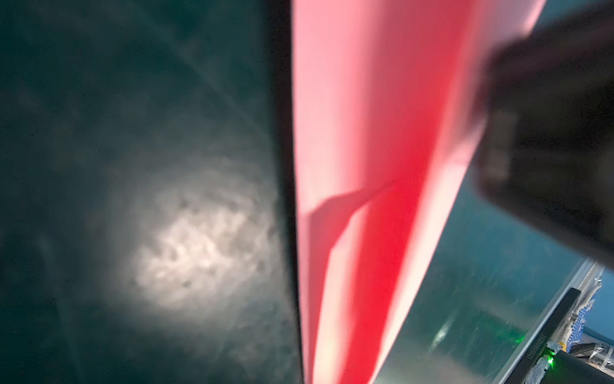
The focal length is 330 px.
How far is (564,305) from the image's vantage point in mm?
291

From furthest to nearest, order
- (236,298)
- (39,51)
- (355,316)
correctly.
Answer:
(355,316), (236,298), (39,51)

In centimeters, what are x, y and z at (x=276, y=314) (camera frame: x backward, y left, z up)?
(-6.1, 0.6, -2.2)

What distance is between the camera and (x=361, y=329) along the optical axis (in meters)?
0.08

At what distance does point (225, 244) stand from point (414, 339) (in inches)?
3.30

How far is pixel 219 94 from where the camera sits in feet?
0.14

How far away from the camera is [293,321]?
6.4 cm

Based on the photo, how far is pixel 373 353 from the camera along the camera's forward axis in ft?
0.28

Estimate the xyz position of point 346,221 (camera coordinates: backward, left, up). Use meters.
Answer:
(-0.063, -0.008, -0.006)

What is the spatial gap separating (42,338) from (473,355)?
184 mm

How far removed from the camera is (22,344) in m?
0.04

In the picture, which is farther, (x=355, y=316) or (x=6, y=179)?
(x=355, y=316)

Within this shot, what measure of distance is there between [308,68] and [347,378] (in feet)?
0.23

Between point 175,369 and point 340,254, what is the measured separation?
0.03m

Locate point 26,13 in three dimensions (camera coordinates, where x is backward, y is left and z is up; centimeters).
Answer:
(-3.3, 2.4, 1.4)

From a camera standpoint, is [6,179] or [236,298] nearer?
[6,179]

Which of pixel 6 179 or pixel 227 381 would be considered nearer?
pixel 6 179

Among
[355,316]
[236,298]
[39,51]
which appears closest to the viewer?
[39,51]

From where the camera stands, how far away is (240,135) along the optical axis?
1.86 inches

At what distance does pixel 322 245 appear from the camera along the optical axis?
0.200 ft

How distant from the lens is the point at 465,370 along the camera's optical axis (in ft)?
0.53

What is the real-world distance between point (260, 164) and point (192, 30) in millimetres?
17
